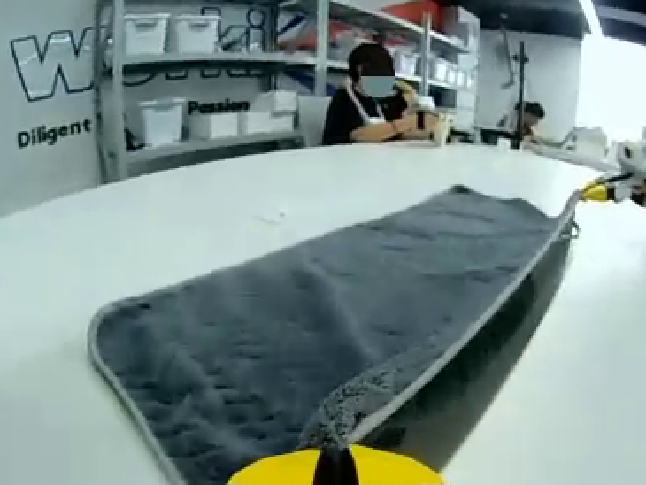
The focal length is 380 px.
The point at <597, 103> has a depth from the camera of 4375 mm.
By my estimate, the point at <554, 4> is 3754 mm from the camera.
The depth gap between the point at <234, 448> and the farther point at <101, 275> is 212 mm.
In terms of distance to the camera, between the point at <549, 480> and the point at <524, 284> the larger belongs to the point at <524, 284>.
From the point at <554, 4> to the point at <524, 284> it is 5747 mm.
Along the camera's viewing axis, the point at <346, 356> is 248 mm out.
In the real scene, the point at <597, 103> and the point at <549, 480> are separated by 6340 mm, point to point.
